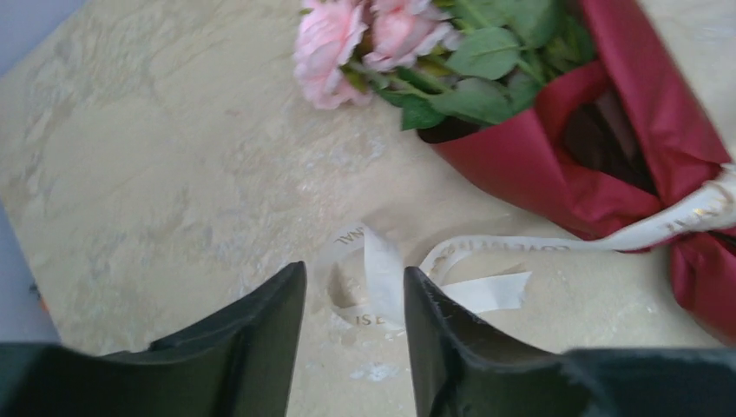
**Question:** If the image is cropped to the columns between its right edge and the bouquet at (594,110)'s center, is the pink bloom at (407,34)'s center inside the crop?
a: yes b: no
**Answer:** b

**Question:** If the picture were rotated 90 degrees clockwise, would the bouquet appear below or above the pink bloom?
a: below b: above
**Answer:** a

